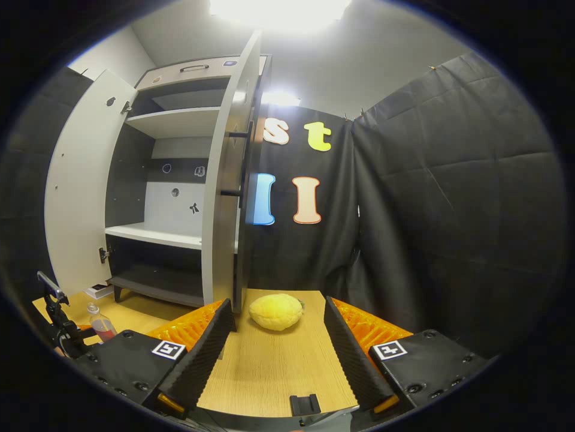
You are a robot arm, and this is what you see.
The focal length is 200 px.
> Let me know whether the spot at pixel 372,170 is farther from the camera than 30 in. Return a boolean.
True
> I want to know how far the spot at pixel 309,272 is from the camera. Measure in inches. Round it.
Close to 45 in.
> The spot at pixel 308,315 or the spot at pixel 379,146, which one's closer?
The spot at pixel 308,315, by the look of it.
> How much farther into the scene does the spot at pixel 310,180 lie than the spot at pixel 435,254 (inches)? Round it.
21 in.
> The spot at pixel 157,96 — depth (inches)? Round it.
I'd estimate 20 in.
